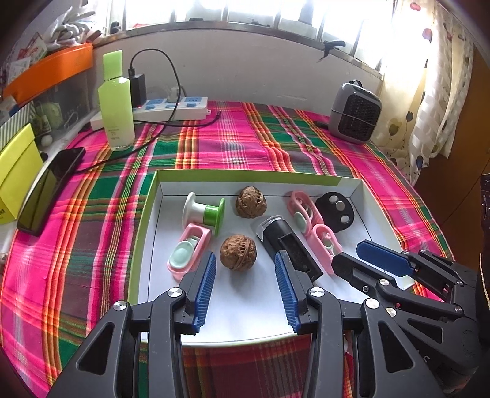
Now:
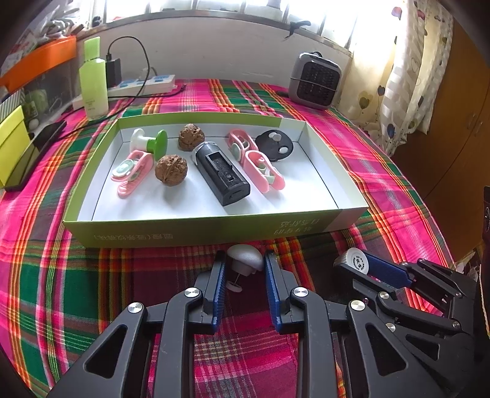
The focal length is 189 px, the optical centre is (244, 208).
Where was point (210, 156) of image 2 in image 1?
[283, 240]
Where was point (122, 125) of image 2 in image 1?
[162, 178]
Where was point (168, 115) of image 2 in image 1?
[222, 172]
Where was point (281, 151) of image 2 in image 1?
[342, 220]
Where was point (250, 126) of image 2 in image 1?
[309, 186]
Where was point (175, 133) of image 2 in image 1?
[227, 190]
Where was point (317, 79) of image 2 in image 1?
[359, 113]
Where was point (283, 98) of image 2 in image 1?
[322, 130]
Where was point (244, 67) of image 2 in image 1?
[278, 89]
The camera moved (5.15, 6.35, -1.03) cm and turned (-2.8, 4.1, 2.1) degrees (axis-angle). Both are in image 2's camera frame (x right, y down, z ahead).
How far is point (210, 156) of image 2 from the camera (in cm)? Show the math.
In image 1: (283, 240)
Lens distortion: small
With the camera's turn undone = (283, 240) rotated by (2.8, -4.1, -2.1) degrees = (270, 229)
Shift in y = 229 - 156 = 73 px
Pixels from centre = 229 - 208 = 21 px
Depth = (focal length × move down - pixels from centre × move ahead) / shift = (189 × 6.35 - 21 × (-1.03)) / 73 = (1200.15 - (-21.63)) / 73 = 1221.78 / 73 = 16.7 cm
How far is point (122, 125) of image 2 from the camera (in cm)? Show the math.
In image 1: (162, 178)
Lens distortion: too large to triangulate
Estimated depth ≈ 17.4 cm
